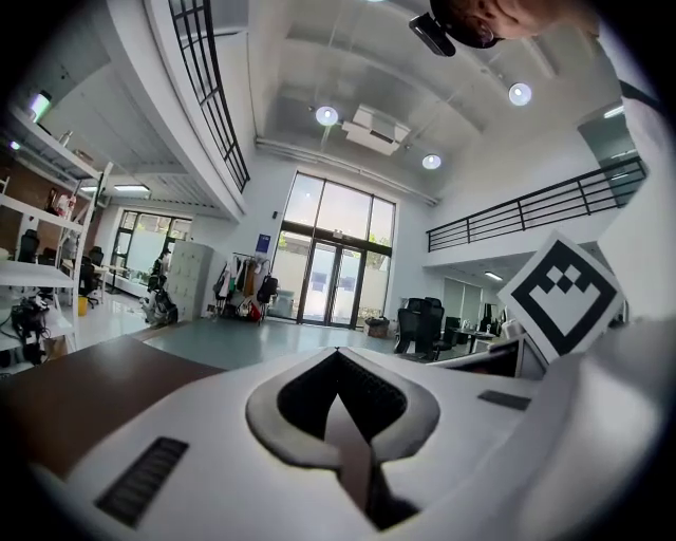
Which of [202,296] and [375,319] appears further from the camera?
[375,319]

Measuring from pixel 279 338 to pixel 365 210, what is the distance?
4.344m

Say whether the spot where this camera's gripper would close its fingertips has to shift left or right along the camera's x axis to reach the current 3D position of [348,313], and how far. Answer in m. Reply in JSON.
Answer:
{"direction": "right", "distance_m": 0.352}

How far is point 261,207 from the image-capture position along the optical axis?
374.5 centimetres

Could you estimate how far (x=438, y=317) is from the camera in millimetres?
1613

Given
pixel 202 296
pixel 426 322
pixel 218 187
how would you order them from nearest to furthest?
pixel 426 322
pixel 218 187
pixel 202 296

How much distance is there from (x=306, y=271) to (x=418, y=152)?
5217mm

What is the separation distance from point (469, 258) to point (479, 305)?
14.239 feet

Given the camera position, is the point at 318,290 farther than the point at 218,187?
Yes

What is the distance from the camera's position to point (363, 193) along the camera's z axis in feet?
16.152

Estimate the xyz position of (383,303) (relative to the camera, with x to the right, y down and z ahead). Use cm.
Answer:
(150.9, 105.0, 480.2)

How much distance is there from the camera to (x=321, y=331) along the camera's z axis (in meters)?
3.787

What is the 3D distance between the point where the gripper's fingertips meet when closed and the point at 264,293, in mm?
3620

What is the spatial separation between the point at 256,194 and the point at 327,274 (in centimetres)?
289.5

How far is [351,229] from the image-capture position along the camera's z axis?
15.383 feet

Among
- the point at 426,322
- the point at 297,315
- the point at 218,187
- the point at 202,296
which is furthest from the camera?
the point at 297,315

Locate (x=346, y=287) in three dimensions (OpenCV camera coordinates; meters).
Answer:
(0.327, 0.511, 4.547)

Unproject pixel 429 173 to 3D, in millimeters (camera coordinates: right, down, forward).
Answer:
(3457, -3562, 4863)

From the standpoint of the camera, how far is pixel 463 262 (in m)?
3.666

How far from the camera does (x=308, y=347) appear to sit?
2609 millimetres

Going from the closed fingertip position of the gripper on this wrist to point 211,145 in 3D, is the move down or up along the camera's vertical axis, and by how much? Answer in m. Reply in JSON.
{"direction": "up", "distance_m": 1.783}

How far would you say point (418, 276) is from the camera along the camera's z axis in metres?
4.907

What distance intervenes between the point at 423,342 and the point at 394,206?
482.8cm

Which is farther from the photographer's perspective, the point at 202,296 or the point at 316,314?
the point at 316,314

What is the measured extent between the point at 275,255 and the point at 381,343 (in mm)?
3420

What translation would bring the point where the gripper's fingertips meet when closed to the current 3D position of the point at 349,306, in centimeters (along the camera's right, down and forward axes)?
(38.2, 101.1, 441.7)

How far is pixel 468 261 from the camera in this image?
3.481 meters
